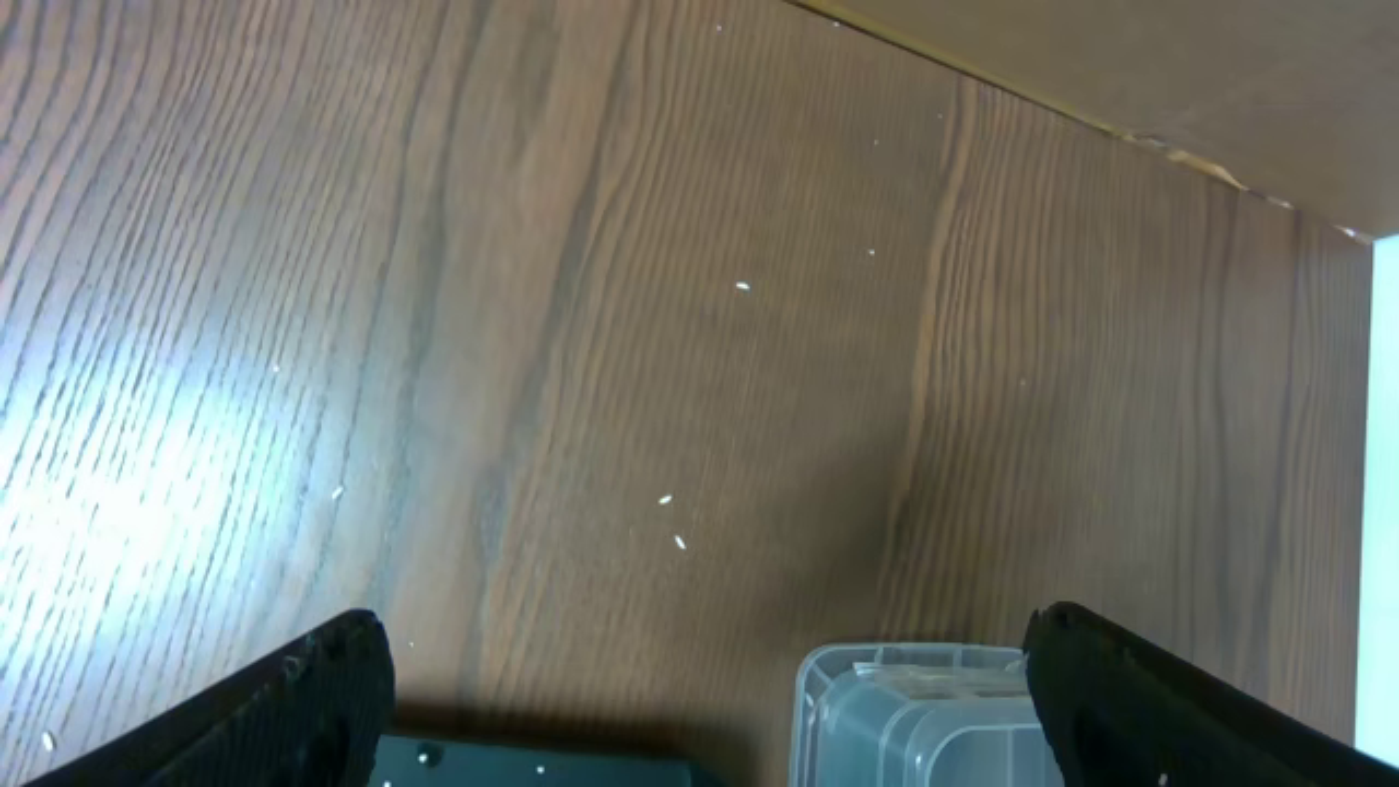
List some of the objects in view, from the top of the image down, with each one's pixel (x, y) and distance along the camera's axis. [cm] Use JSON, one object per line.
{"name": "cardboard box", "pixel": [1297, 99], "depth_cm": 38.4}
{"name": "clear plastic container", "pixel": [903, 713], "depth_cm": 28.1}

